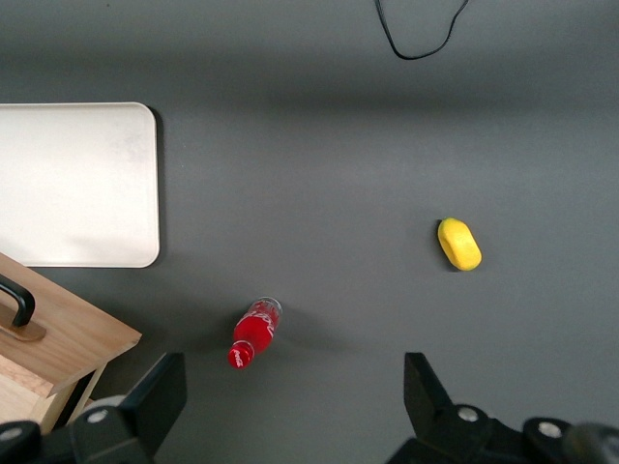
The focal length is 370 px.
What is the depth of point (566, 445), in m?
0.084
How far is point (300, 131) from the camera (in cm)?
59.9
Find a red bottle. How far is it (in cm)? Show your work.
Pixel: (254, 331)
Edges: (239, 323), (269, 343)
Span in pixels = sqrt((269 - 239)**2 + (343 - 323)**2) = 36 px
Actual span ~ 4.8 cm
Distance from the camera = focal length * actual span / span in pixels = 370 * 4.8 / 36 = 49.3 cm
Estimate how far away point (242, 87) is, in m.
0.596
